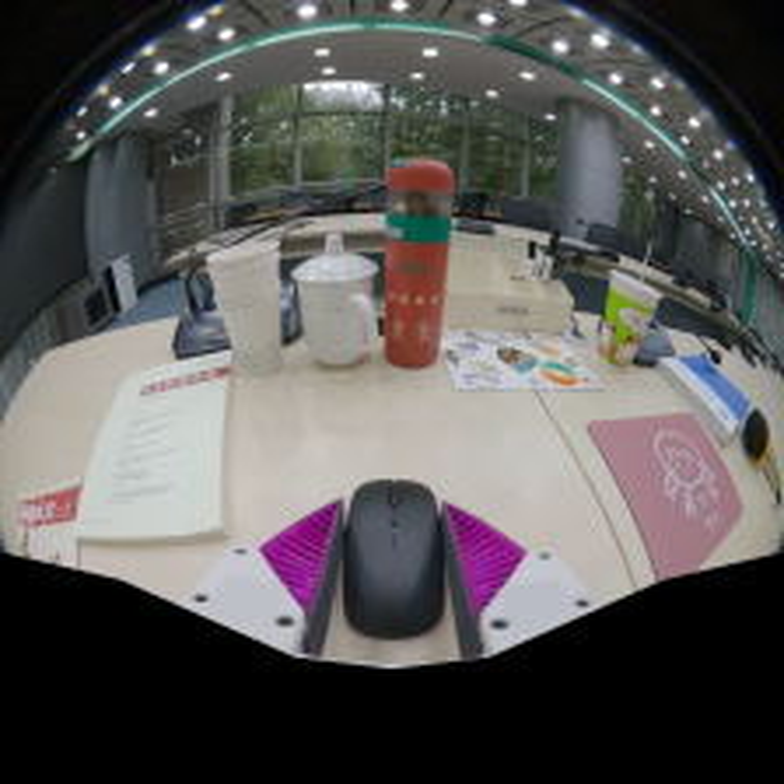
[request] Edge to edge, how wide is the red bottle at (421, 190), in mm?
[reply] 58 millimeters
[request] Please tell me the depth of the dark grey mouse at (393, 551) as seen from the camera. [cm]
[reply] 13.2 centimeters
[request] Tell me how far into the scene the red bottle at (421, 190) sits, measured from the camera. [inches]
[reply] 9.1 inches
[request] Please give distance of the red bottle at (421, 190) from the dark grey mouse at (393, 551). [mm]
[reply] 276 millimeters
